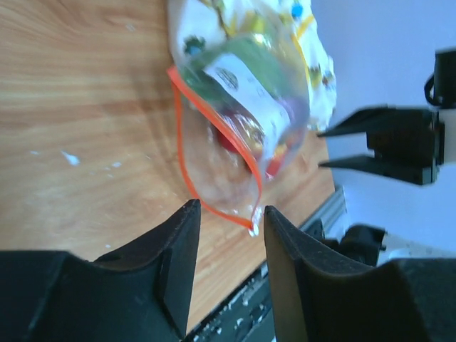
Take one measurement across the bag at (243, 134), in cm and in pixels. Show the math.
True span ≈ 24.4 cm
Edges: (232, 37), (256, 234)
Span in the image = sqrt((256 - 232)^2 + (234 - 37)^2) = 198 px
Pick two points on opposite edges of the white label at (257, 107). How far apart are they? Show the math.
True span ≈ 10.3 cm
Edges: (221, 55), (279, 139)
Span in the image = sqrt((279 - 221)^2 + (139 - 55)^2) = 102 px
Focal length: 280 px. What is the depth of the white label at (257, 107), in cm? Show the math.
Depth = focal length * true span / span in the image = 280 * 10.3 / 102 = 28.3 cm
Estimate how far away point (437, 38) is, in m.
0.600
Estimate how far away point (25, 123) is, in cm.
21.8
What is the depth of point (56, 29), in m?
0.241
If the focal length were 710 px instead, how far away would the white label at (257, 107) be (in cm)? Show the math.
Depth = focal length * true span / span in the image = 710 * 10.3 / 102 = 71.7 cm
